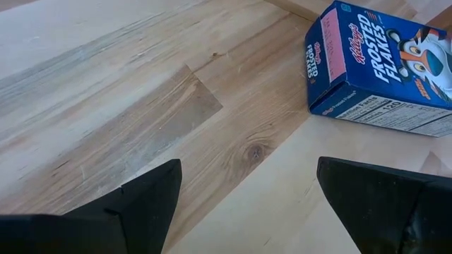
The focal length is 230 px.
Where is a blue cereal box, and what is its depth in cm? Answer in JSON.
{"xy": [378, 56], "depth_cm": 14.9}
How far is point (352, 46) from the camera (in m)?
0.146
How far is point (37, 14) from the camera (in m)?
0.149
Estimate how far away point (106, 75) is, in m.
0.144
